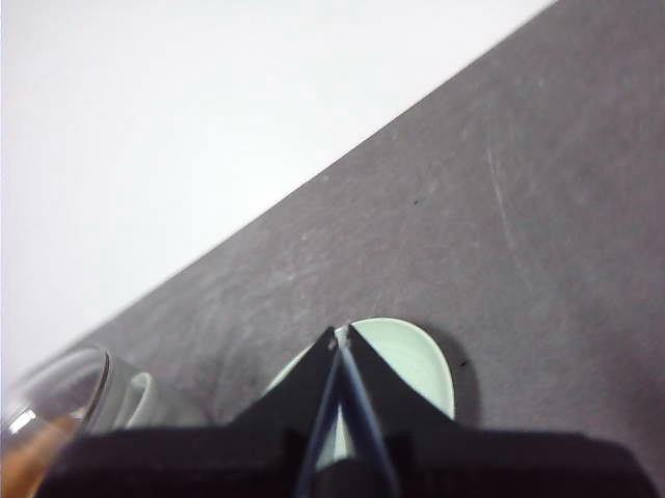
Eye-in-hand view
Prompt: How far apart, point to point, are the plate located at (410, 363) and the surface at (406, 104)?
[a] 162 centimetres
[b] 93 centimetres
[c] 53 centimetres
Response: [c] 53 centimetres

Prompt: Estimate how far from the lens the plate located at (410, 363) is.
[a] 36 centimetres
[b] 74 centimetres
Response: [a] 36 centimetres

Prompt: Measure the surface at (164, 40) to the surface at (487, 407), straight line.
[a] 69 centimetres
[b] 44 centimetres
Response: [a] 69 centimetres

Prompt: What's the camera's distance to the surface at (419, 296)?
[a] 42 centimetres
[b] 82 centimetres
Response: [a] 42 centimetres

Prompt: Need depth of the surface at (175, 92) from the camera.
[a] 145 centimetres
[b] 75 centimetres
Response: [b] 75 centimetres

